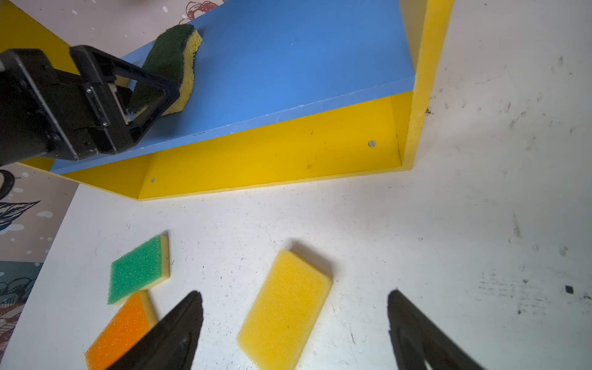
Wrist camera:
Input: Suppose the picture is rotated 270 degrees counterclockwise. Is the green-topped yellow foam sponge located at (171,55) then in the top or bottom half?
A. top
B. bottom
Output: A
Input: With two side-by-side cameras at this spot, which would have the bigger pixel offset between views: the green-topped yellow foam sponge located at (171,55) or the green sponge located at (140,270)?
A. the green sponge
B. the green-topped yellow foam sponge
Output: B
